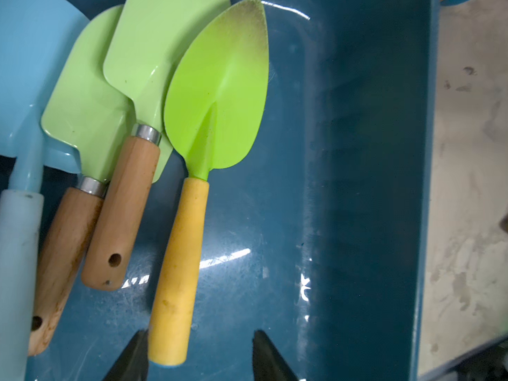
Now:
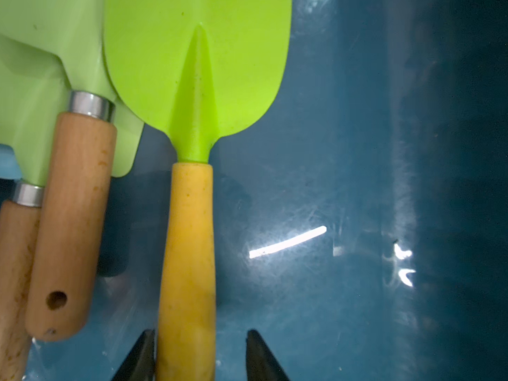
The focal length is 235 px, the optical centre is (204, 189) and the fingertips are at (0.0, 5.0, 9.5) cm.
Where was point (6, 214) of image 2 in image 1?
[75, 197]
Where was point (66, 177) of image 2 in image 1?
[134, 177]
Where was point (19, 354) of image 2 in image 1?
[61, 310]
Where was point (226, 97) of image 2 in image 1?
[221, 146]
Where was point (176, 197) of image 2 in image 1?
[186, 199]
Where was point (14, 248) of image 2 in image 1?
[79, 223]
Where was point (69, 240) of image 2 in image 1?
[129, 219]
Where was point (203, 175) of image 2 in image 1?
[205, 188]
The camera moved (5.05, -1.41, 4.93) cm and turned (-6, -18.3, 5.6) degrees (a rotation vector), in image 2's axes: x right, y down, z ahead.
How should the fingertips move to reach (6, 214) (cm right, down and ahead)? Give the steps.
Same point in image 1: (75, 197)
Lens distortion: small
With the camera's turn undone = (75, 197) rotated by (6, 18.3, -5.6) degrees = (161, 180)
Disparity in x = 161 - 6 = 155 px
Pixels from centre = 161 - 204 = -43 px
Depth = (focal length · move right - pixels from centre · move ahead) / disparity = (235 · 5.05 - (-43) · 4.93) / 155 = (1186.75 - (-211.99)) / 155 = 1398.74 / 155 = 9.0 cm
Right of the camera = (x - centre x) · depth / focal length = (6 - 204) · 9.0 / 235 = -7.6 cm
Down from the camera = (y - centre y) · depth / focal length = (214 - 189) · 9.0 / 235 = 1.0 cm
From the fingertips = (right, down, depth) - fingertips = (-7.6, 1.0, 9.0) - (0.0, 5.0, 9.5) = (-7.6, -4.0, -0.5) cm
Is that point where the fingertips would close? no
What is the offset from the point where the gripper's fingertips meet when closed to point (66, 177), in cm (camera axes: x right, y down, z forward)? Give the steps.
Same point in image 1: (134, 177)
Lens distortion: small
With the camera's turn undone = (134, 177) rotated by (6, 18.3, -5.6) degrees = (209, 156)
Disparity in x = 209 - 66 = 143 px
Pixels from centre = 209 - 204 = 5 px
Depth = (focal length · move right - pixels from centre · move ahead) / disparity = (235 · 5.05 - 5 · 4.93) / 143 = (1186.75 - 24.65) / 143 = 1162.1 / 143 = 8.1 cm
Right of the camera = (x - centre x) · depth / focal length = (66 - 204) · 8.1 / 235 = -4.8 cm
Down from the camera = (y - centre y) · depth / focal length = (177 - 189) · 8.1 / 235 = -0.4 cm
From the fingertips = (right, down, depth) - fingertips = (-4.8, -0.4, 8.1) - (0.0, 5.0, 9.5) = (-4.8, -5.4, -1.4) cm
Is that point where the fingertips would close? no
